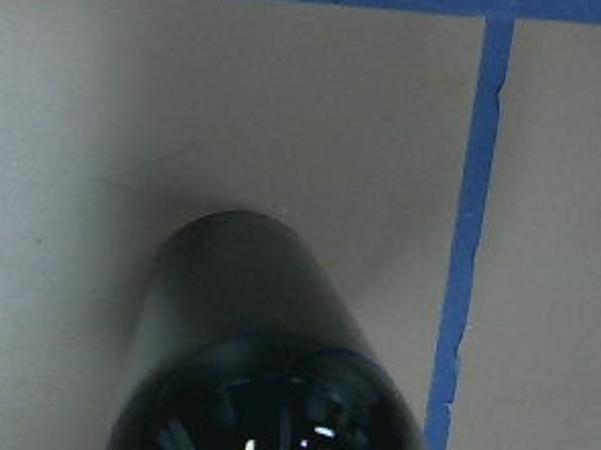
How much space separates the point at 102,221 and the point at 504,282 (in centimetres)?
15.0

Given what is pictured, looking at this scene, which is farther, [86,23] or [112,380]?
[112,380]

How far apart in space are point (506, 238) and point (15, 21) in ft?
0.632

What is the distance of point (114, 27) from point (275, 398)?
7.04 inches

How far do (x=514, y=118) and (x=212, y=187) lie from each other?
11.0 centimetres

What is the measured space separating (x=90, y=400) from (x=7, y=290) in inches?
2.08

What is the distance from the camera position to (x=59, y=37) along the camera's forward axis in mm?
321

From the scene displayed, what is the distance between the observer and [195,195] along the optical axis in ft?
1.110

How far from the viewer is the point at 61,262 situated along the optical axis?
33.9 cm

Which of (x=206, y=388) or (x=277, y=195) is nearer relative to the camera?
(x=206, y=388)

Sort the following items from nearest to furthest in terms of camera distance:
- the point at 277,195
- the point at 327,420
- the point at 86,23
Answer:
the point at 327,420 → the point at 86,23 → the point at 277,195

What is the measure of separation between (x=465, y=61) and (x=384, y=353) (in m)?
0.111

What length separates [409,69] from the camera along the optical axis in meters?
0.336

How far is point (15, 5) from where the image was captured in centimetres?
31.7

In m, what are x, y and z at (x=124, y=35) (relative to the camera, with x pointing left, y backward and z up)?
(0.061, -0.324, 0.066)

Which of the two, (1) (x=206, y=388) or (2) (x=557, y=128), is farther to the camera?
(2) (x=557, y=128)

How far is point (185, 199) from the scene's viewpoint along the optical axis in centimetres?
33.8

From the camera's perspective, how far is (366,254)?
35.0cm

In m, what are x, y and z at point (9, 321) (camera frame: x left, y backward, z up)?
(0.109, -0.341, -0.036)

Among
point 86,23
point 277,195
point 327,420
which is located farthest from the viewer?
point 277,195

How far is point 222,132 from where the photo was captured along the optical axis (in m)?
0.334

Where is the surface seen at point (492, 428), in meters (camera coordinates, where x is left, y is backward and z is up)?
(-0.073, -0.370, -0.078)

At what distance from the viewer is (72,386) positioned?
34.9 centimetres
